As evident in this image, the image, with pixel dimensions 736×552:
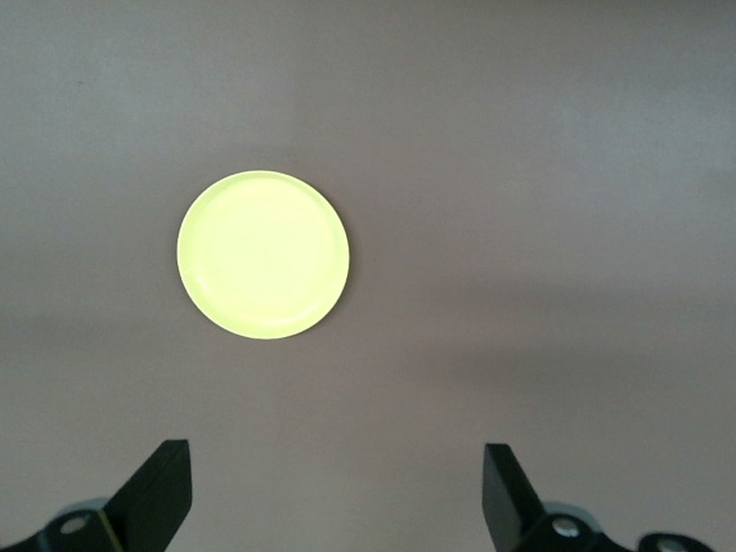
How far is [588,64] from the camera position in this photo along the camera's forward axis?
0.527 metres

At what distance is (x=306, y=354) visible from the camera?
58.2cm

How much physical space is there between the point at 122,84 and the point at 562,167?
18.86 inches

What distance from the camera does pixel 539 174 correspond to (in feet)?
1.798

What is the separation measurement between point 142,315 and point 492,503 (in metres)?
0.519

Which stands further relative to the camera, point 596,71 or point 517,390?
point 517,390

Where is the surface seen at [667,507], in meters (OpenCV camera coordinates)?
(0.388, 0.300, 0.634)

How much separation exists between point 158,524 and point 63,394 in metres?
0.550

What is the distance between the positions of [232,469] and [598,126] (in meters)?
0.583

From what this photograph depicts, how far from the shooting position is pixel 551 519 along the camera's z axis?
0.108 meters

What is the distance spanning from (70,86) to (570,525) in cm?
59.7

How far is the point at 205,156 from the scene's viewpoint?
535mm

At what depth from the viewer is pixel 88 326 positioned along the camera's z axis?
1.863ft

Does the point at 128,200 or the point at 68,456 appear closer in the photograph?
the point at 128,200

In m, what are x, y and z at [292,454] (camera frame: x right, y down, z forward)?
(-0.091, 0.218, 0.606)

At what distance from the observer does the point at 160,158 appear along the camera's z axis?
534 mm

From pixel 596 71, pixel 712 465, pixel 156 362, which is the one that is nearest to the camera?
pixel 596 71

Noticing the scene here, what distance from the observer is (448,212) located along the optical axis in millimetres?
554

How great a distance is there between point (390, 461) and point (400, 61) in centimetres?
46.3

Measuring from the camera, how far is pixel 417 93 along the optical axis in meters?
0.528

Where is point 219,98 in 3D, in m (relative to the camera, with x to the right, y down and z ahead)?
(-0.156, -0.187, 0.523)

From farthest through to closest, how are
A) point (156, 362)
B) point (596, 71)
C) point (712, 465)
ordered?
point (712, 465), point (156, 362), point (596, 71)

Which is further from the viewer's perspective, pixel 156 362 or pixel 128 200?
pixel 156 362
